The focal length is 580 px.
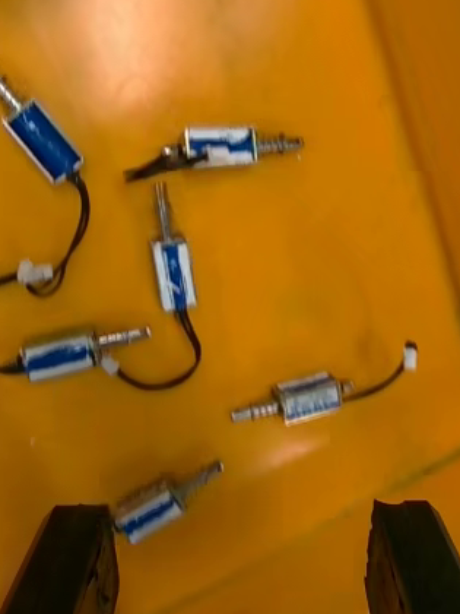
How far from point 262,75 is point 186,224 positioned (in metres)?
0.072

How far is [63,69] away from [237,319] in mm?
130

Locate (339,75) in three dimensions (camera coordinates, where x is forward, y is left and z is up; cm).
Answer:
(24.4, -4.8, 10.2)

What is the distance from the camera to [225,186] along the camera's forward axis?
0.812ft

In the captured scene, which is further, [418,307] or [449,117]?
[418,307]

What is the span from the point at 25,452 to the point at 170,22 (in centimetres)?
19.5

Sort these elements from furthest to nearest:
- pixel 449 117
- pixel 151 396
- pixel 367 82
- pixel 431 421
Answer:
pixel 431 421 > pixel 151 396 > pixel 367 82 > pixel 449 117

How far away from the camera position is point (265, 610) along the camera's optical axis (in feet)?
0.945

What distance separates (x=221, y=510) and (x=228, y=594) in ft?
0.146

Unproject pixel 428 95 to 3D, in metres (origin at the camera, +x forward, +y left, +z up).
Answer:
(0.232, -0.084, 0.089)

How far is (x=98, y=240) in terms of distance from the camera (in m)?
0.243

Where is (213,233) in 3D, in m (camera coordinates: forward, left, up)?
(0.253, 0.007, 0.033)

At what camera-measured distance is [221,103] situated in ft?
0.776

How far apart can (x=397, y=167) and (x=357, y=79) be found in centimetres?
4.5

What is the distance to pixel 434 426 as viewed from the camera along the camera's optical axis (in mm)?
311

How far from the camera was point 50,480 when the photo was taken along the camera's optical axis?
0.888 feet

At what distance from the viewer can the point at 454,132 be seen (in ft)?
0.749

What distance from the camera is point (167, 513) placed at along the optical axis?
271mm

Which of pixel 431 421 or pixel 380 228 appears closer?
pixel 380 228

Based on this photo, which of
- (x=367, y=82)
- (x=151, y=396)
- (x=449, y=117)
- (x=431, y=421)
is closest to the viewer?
(x=449, y=117)

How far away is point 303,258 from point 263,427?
86mm

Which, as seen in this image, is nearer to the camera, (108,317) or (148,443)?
(108,317)

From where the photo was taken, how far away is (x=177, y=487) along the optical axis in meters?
0.278
